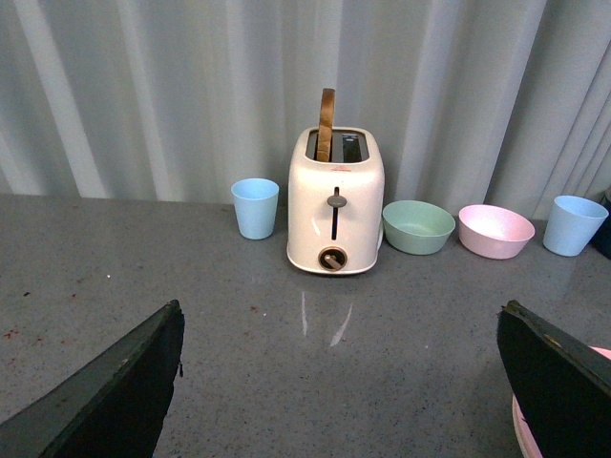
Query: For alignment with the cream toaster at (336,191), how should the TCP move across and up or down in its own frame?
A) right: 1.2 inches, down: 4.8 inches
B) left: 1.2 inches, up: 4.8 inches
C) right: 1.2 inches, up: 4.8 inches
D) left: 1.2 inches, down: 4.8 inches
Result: A
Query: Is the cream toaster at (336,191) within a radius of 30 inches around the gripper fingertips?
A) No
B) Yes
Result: B
